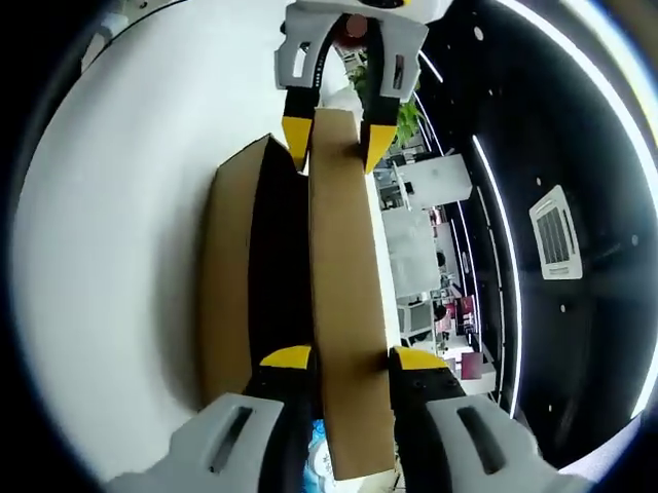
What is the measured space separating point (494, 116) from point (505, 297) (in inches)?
148.12

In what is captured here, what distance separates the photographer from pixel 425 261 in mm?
1107

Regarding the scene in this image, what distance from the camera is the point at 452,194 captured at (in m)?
5.033

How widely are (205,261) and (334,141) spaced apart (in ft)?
0.538

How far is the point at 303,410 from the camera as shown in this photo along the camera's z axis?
0.190 feet

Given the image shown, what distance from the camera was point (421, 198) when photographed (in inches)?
209.24

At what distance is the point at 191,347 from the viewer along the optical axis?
15.2 cm

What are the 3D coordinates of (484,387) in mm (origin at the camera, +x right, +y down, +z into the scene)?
(3877, 3783, 4163)

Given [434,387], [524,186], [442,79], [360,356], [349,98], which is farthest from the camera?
[442,79]

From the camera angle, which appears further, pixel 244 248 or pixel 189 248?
pixel 189 248

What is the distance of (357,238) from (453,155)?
6.103 m

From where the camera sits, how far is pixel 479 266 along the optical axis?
15.961ft

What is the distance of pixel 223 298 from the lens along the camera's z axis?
14.9 cm

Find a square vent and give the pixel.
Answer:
[556,234]

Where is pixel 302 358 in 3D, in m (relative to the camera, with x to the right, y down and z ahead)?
(-0.019, 0.049, 0.088)

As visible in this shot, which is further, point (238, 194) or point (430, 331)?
point (430, 331)

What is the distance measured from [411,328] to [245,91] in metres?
2.580

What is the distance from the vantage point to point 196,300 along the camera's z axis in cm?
17.2

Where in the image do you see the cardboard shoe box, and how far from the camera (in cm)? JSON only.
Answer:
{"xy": [228, 277], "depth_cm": 15.1}
